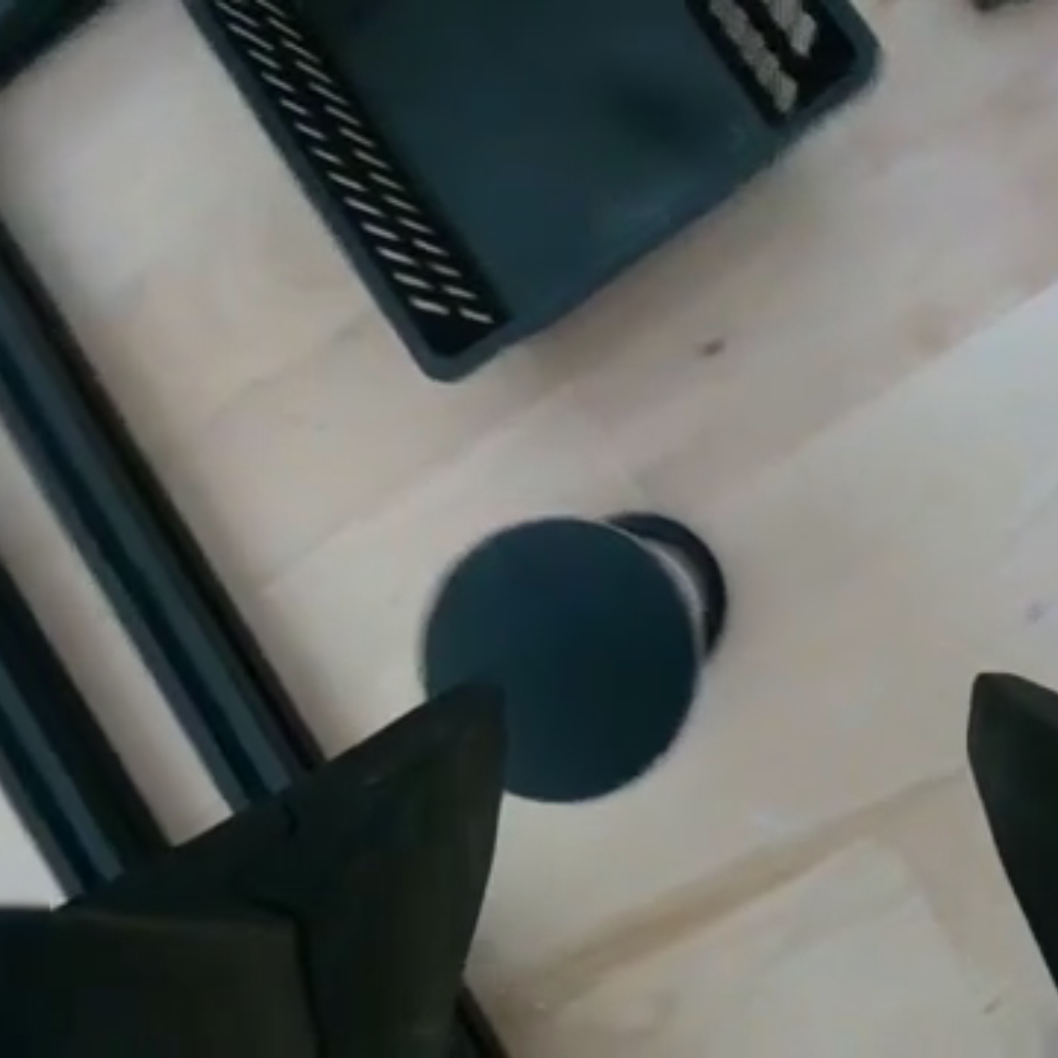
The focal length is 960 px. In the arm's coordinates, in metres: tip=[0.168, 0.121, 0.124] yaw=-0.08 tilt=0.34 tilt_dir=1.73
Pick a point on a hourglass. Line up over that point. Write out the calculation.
Hourglass: at (568, 653)
Spot straight below the gripper: (730, 604)
Offset right in the image ≈ -0.025 m
Offset up in the image ≈ 0.001 m
Image right, in the arm's axes = (cos(yaw), sin(yaw)) = (cos(-0.08), sin(-0.08)) = (0.997, -0.080)
Image up, in the arm's axes = (-sin(yaw), cos(yaw)) = (0.080, 0.997)
Move = offset right × image right + offset up × image up = -0.025 × (0.997, -0.080) + 0.001 × (0.080, 0.997) = (-0.025, 0.003) m
Target = tip + move = (0.168, 0.121) + (-0.025, 0.003) = (0.143, 0.124) m
Distance to move = √((-0.025)² + 0.003²) = 0.025 m
Lined up already (within 0.02 m)? 0.025 ≥ 0.02, so no
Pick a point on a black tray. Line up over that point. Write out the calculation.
Black tray: at (551, 133)
Spot straight below the gripper: (730, 604)
Offset right in the image ≈ -0.047 m
Offset up in the image ≈ 0.122 m
Image right, in the arm's axes = (cos(yaw), sin(yaw)) = (cos(-0.08), sin(-0.08)) = (0.997, -0.080)
Image up, in the arm's axes = (-sin(yaw), cos(yaw)) = (0.080, 0.997)
Move = offset right × image right + offset up × image up = -0.047 × (0.997, -0.080) + 0.122 × (0.080, 0.997) = (-0.037, 0.125) m
Target = tip + move = (0.168, 0.121) + (-0.037, 0.125) = (0.131, 0.246) m
Distance to move = √((-0.037)² + 0.125²) = 0.130 m
Lined up already (within 0.02 m)? 0.130 ≥ 0.02, so no
